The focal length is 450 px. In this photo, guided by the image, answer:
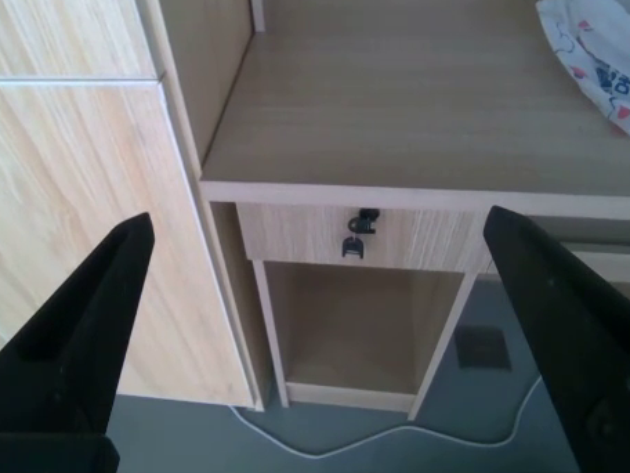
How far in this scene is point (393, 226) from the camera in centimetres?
49.0

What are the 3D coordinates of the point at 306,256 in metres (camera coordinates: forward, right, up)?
(0.534, -0.011, -0.024)

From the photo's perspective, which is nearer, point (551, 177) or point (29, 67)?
point (29, 67)

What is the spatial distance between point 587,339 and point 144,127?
1.250 ft

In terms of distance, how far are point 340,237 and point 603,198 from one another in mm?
244

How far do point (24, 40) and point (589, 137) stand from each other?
0.529m

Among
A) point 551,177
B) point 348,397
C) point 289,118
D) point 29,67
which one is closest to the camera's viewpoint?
point 29,67

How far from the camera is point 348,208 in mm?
465

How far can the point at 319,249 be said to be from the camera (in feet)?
1.703

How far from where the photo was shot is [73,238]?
508mm

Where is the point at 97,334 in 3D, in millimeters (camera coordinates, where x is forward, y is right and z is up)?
(89, -44, -20)

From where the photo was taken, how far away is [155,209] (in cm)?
46.7

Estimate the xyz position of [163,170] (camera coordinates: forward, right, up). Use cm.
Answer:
(42.8, -14.6, 6.3)

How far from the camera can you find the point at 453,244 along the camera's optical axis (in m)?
0.511

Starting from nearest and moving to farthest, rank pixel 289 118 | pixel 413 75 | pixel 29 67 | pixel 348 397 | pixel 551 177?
pixel 29 67 < pixel 551 177 < pixel 289 118 < pixel 413 75 < pixel 348 397

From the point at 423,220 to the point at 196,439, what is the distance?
0.689 metres

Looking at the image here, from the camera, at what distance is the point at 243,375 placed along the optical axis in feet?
2.494

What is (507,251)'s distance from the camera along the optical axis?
0.405 feet

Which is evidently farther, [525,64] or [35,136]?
[525,64]

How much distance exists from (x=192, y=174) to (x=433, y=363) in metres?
0.516

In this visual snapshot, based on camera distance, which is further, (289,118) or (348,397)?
(348,397)

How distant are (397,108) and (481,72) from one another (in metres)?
0.129

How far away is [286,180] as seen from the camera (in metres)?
0.441
